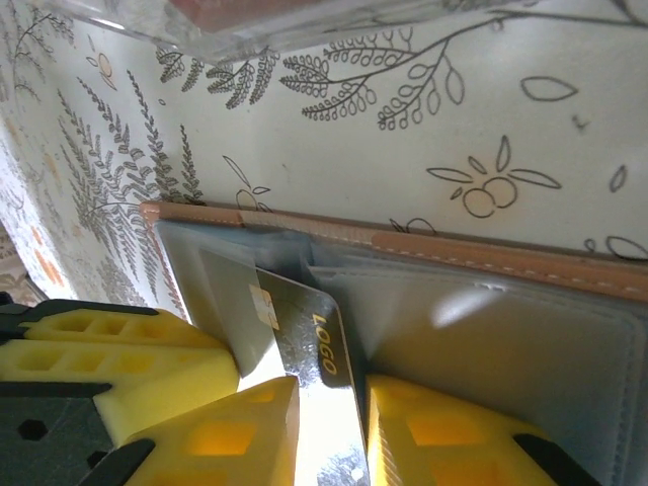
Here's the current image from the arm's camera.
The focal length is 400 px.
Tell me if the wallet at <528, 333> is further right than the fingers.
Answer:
yes
